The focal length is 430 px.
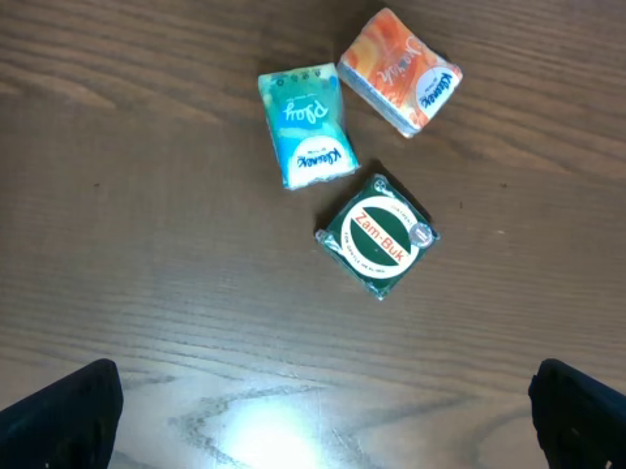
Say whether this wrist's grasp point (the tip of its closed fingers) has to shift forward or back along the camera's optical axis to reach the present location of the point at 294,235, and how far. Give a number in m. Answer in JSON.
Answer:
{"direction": "forward", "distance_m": 0.212}

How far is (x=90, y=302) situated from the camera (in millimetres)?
295

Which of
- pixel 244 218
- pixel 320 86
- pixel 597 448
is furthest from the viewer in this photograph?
pixel 244 218

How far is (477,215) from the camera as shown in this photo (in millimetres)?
321

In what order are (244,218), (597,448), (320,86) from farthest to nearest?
(244,218) → (320,86) → (597,448)

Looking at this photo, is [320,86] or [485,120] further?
[485,120]

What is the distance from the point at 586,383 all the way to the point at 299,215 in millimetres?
242

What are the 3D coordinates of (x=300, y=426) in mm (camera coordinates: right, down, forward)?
(-9, 141, 309)

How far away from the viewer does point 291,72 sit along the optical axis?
0.28m

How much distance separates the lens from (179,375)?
0.30 m

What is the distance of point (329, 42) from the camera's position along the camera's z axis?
31.0 centimetres

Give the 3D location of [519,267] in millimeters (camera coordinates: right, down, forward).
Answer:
(161, 26, 324)

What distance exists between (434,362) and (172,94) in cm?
27.4

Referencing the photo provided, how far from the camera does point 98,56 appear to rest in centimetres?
29.5

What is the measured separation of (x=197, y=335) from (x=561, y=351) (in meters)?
0.28

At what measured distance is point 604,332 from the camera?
33.1 centimetres

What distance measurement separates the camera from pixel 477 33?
32.0 cm

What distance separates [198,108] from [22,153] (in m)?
0.12

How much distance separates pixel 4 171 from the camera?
28.9 cm

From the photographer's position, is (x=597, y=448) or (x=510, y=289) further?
(x=510, y=289)

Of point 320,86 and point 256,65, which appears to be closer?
point 320,86

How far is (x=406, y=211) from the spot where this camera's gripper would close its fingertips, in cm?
21.1

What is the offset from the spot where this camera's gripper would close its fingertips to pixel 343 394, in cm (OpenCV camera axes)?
(2.1, 8.4, 21.6)

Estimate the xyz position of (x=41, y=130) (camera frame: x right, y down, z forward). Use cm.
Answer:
(-18.5, -7.1, 29.1)

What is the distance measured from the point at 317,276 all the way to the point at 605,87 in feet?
0.91

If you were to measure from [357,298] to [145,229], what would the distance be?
15.9cm

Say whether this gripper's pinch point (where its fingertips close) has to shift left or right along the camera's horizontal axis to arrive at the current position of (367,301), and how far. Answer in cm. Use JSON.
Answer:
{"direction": "right", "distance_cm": 3.8}
